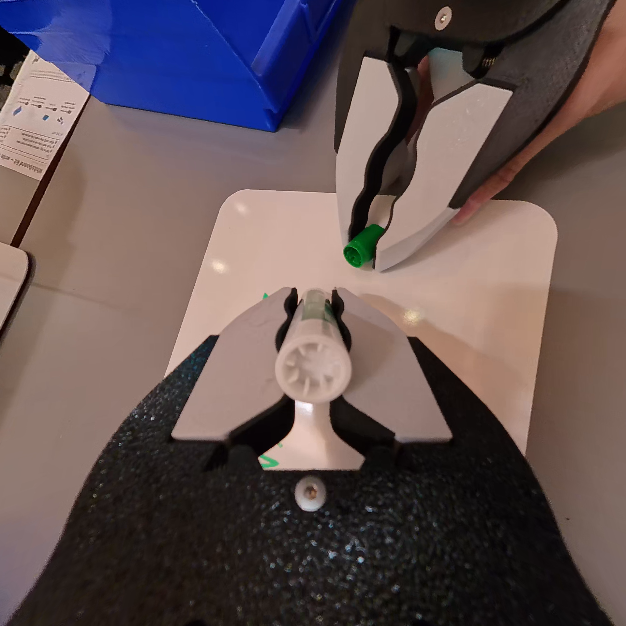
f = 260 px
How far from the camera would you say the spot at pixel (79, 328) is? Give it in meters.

0.249m.

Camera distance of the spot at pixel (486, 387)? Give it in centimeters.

14.0cm.

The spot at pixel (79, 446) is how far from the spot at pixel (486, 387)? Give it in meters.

0.306m.

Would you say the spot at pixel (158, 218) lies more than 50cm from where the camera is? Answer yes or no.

No.

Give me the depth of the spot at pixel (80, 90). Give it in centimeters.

34.3cm.

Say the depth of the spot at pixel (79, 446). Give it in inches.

8.6in.

